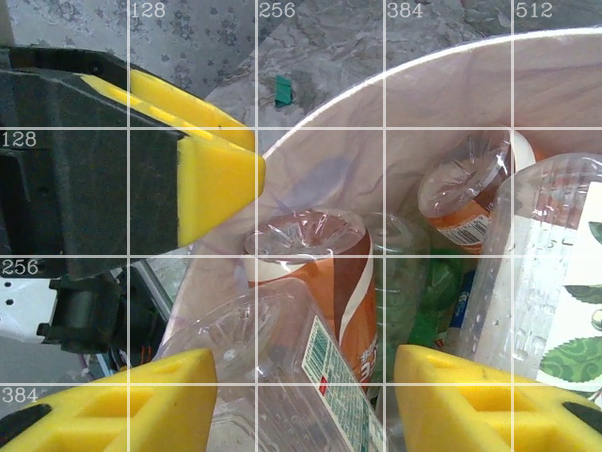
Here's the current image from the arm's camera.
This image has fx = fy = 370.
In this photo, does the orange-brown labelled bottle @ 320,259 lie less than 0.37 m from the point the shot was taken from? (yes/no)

Yes.

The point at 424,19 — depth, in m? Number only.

0.548

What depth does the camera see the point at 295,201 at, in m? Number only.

0.188

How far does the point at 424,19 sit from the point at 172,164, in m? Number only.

0.577

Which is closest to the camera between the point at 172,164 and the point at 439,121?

point at 172,164

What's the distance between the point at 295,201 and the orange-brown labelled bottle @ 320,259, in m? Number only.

0.046

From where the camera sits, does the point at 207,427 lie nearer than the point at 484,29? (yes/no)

Yes.

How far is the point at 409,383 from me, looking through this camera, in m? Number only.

0.083

